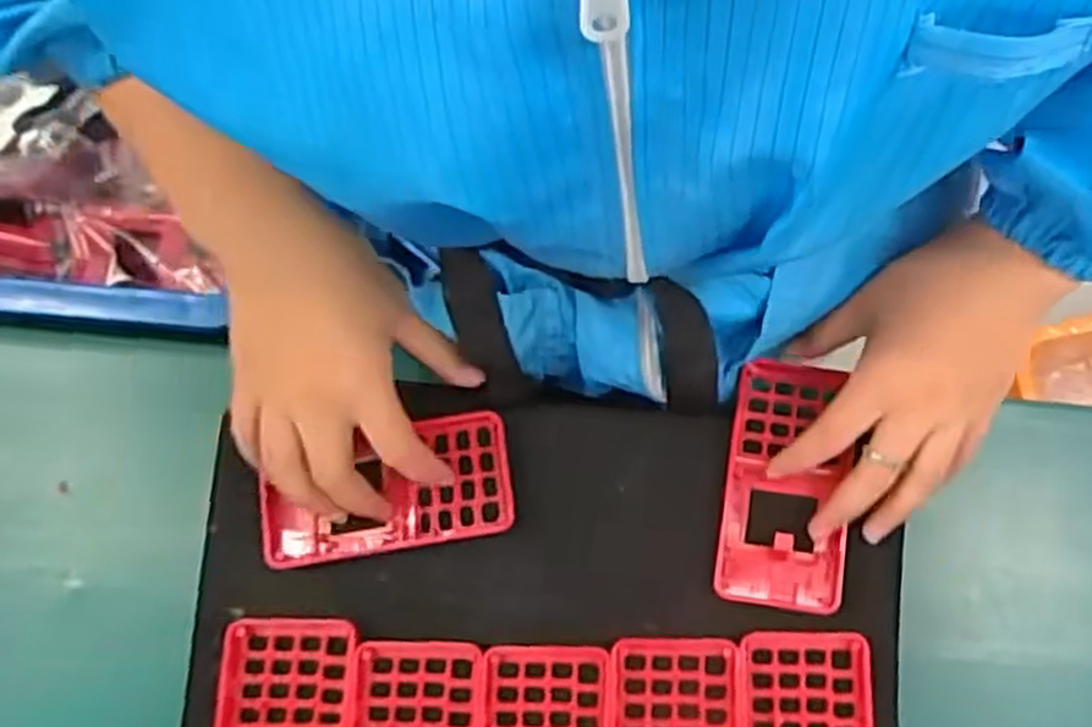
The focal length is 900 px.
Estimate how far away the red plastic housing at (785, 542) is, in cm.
45.4
